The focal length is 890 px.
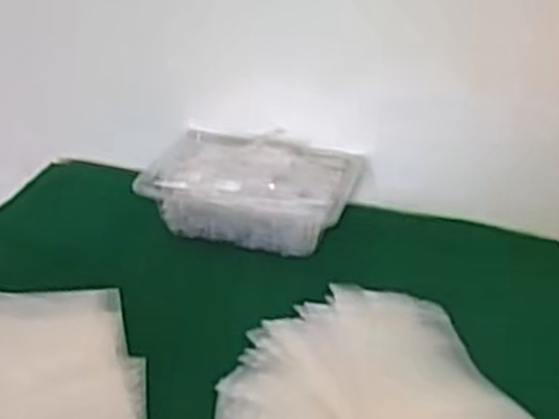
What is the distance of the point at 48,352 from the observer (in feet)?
1.92

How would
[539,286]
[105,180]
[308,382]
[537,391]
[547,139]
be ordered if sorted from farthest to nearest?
[547,139]
[105,180]
[539,286]
[537,391]
[308,382]

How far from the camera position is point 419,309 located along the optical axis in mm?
651

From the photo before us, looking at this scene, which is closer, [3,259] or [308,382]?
[308,382]

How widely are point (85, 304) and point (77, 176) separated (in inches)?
9.20

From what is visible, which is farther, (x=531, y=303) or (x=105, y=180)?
(x=105, y=180)

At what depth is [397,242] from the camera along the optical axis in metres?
0.73

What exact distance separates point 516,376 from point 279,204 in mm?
228

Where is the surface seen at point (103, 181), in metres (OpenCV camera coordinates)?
(-0.172, -0.027, 0.860)

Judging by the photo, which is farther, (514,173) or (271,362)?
(514,173)

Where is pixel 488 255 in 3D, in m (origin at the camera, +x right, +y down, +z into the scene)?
(0.172, 0.038, 0.735)

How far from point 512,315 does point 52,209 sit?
1.389ft

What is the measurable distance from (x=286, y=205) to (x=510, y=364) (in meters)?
0.21

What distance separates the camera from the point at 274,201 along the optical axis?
29.00 inches

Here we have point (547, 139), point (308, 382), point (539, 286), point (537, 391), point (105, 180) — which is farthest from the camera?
point (547, 139)

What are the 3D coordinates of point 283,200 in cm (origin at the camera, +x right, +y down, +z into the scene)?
(0.3, -0.8, 73.8)

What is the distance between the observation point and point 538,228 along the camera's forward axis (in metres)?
0.97

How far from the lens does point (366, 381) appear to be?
574 mm

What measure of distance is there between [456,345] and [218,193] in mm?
234

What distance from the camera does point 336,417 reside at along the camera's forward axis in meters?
0.55

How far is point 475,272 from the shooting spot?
731 mm

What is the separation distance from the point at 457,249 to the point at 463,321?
6.5cm

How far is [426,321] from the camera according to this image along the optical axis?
2.122 feet
